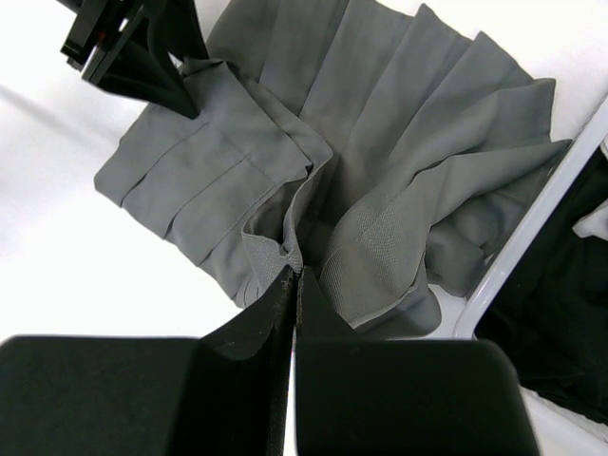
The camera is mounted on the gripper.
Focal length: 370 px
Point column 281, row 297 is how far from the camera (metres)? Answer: Roughly 0.106 metres
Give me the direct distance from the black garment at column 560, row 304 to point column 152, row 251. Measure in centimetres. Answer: Roughly 38.1 centimetres
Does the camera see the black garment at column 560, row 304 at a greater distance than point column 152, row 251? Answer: No
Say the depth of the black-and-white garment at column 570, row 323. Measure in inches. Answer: Roughly 12.1 inches
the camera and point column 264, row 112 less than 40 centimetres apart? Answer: Yes
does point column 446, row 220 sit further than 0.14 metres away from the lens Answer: Yes
